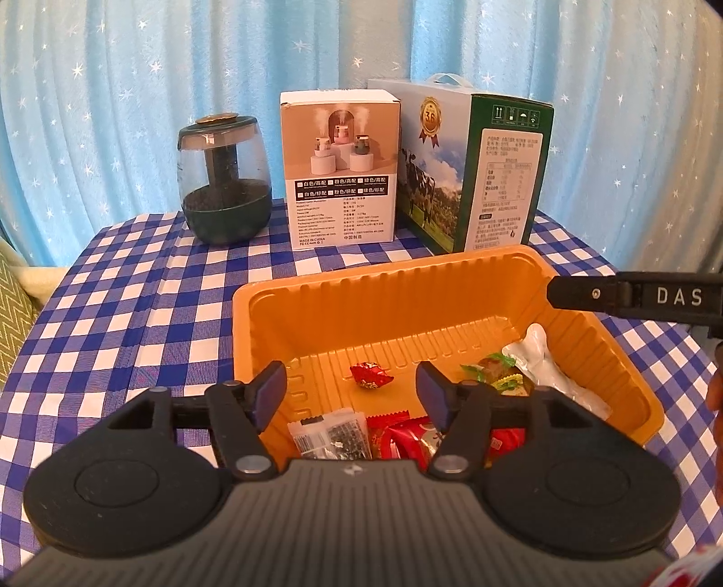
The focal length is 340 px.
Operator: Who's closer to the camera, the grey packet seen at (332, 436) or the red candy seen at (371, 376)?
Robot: That would be the grey packet.
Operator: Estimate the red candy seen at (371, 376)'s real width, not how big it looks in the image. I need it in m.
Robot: 0.023 m
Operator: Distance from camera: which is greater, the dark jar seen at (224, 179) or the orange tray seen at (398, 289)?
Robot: The farther one is the dark jar.
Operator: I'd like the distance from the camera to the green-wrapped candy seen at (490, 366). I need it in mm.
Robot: About 260 mm.
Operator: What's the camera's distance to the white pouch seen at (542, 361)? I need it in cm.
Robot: Approximately 24.3 cm.
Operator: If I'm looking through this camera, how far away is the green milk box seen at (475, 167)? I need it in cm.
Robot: I'd say 31.6 cm.
